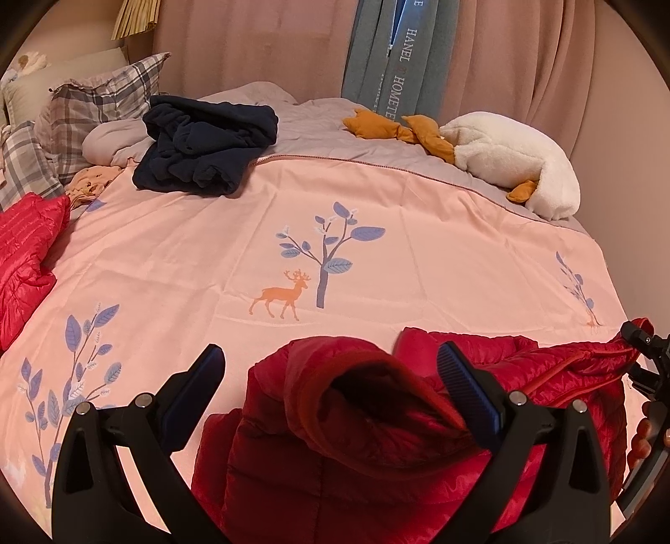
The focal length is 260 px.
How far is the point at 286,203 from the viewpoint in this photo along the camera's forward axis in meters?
0.44

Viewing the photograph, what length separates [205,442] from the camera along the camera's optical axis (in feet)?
0.41

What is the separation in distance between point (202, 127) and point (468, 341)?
542 millimetres

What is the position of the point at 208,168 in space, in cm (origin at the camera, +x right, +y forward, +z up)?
(-21.0, 37.5, 17.6)

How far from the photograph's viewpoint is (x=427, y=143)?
0.63m

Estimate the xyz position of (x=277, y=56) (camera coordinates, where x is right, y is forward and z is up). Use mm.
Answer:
(-245, 831, 961)

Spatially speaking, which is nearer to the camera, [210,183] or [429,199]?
[210,183]

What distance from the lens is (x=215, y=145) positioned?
1.270 feet

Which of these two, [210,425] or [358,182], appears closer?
[210,425]

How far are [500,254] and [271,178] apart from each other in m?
0.47

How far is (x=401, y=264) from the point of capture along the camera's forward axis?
363 millimetres

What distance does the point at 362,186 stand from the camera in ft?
1.52

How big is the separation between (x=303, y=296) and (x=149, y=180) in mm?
413

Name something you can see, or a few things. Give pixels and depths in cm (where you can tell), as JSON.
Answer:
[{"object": "white plush goose", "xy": [511, 155], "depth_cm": 49.6}, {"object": "red quilted puffer jacket", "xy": [418, 418]}, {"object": "pink bedspread", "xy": [293, 217], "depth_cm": 41.1}, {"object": "crumpled navy garment", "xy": [201, 142], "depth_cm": 37.6}]

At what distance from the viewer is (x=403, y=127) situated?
28.45 inches

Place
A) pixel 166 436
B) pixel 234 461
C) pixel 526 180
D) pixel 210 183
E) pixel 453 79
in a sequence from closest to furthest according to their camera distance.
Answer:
1. pixel 166 436
2. pixel 234 461
3. pixel 210 183
4. pixel 526 180
5. pixel 453 79

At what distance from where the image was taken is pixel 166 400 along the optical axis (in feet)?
0.21

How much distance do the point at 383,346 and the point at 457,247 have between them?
0.26 metres
